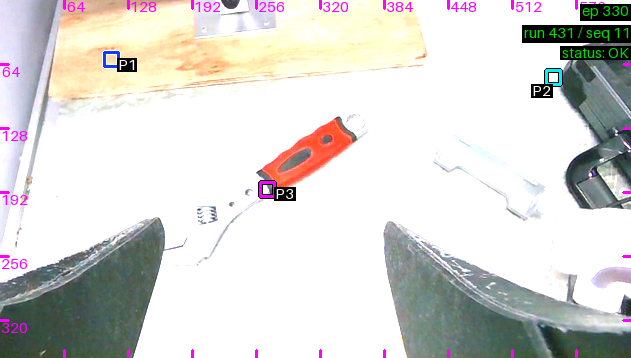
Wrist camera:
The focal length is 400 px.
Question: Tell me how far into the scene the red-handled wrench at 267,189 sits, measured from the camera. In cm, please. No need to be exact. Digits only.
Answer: 40

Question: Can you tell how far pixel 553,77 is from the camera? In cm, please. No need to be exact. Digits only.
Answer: 47

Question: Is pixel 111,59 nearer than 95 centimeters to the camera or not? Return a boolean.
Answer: True

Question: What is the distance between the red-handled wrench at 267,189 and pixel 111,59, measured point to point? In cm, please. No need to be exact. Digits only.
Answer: 25

